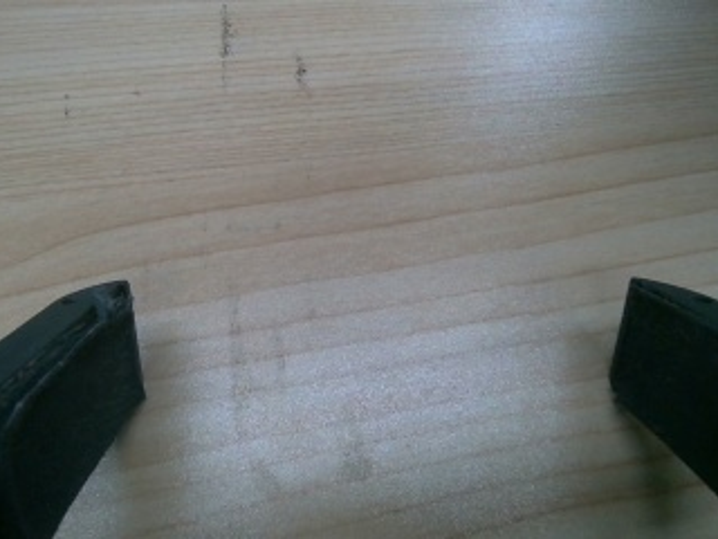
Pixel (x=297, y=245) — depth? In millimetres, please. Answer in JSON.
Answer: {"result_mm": 120}
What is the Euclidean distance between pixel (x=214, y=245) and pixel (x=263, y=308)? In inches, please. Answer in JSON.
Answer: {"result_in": 0.8}
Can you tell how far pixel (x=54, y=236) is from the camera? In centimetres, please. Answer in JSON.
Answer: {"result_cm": 11.6}
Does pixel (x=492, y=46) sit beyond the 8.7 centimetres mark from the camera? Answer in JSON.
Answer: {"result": true}
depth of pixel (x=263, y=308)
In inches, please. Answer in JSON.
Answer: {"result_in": 4.4}
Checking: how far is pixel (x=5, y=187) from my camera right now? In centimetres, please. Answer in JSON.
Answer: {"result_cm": 12.0}
